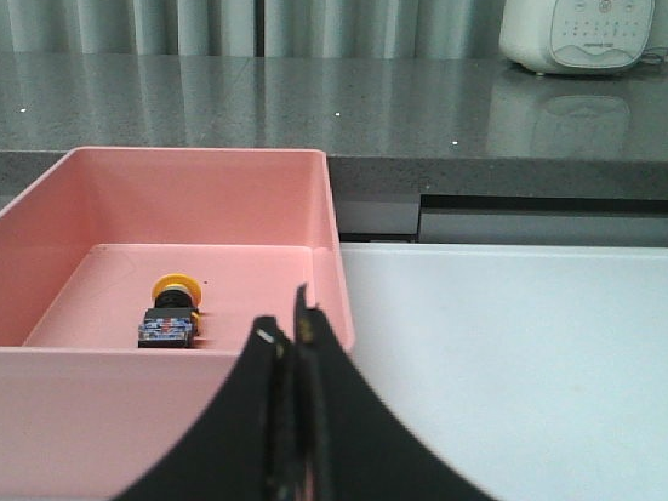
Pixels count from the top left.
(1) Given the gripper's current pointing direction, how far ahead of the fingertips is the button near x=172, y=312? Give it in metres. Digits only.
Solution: 0.275
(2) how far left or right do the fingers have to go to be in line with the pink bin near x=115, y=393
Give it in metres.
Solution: left: 0.084
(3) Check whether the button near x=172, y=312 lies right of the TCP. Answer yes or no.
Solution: No
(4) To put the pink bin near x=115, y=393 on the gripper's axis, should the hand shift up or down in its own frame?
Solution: down
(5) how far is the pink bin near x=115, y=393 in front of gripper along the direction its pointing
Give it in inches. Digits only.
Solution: 5.5
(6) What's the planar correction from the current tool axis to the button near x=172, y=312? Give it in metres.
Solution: left: 0.082, down: 0.158
